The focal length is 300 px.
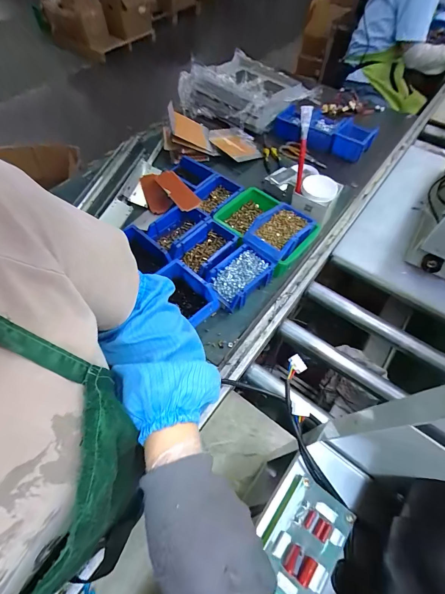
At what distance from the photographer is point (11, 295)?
0.608ft

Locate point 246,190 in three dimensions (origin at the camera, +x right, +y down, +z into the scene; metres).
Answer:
(0.066, -0.292, 0.818)

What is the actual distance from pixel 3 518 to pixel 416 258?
2.953 ft

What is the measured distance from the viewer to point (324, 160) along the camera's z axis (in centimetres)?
100.7

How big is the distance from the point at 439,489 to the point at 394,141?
120.7cm

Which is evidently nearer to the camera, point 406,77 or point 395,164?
point 395,164

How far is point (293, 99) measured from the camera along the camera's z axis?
3.757 feet

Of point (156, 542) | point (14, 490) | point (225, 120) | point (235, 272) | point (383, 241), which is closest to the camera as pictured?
point (14, 490)

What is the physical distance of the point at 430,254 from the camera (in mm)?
737

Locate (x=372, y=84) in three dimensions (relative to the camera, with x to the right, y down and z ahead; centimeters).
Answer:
(64.2, -91.4, 127.7)

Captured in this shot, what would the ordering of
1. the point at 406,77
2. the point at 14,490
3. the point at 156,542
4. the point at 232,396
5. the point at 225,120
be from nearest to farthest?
the point at 14,490 → the point at 156,542 → the point at 232,396 → the point at 225,120 → the point at 406,77

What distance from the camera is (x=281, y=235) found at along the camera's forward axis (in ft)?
2.486

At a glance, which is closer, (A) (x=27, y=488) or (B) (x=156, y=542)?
(A) (x=27, y=488)

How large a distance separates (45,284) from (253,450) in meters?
0.526

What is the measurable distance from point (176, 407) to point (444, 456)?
21.1 centimetres

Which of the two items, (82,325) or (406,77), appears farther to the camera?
(406,77)

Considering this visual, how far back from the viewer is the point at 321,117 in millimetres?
1086

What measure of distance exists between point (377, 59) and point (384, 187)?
61.0 centimetres

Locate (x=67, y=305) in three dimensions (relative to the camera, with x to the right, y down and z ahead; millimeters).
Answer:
(-115, 6, 219)

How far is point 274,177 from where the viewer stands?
0.931 metres

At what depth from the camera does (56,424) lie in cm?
20.0

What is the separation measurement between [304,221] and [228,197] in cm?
23.3

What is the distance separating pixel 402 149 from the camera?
1086mm
